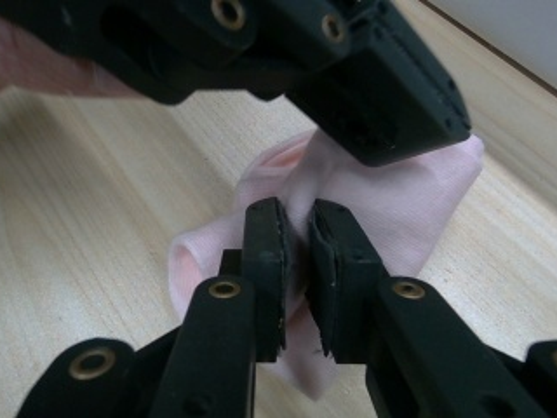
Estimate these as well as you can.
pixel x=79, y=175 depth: 0.137 m
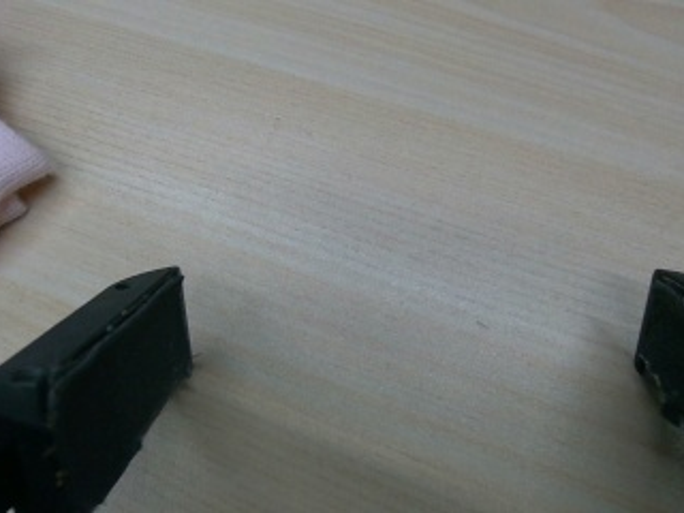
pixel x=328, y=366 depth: 0.097 m
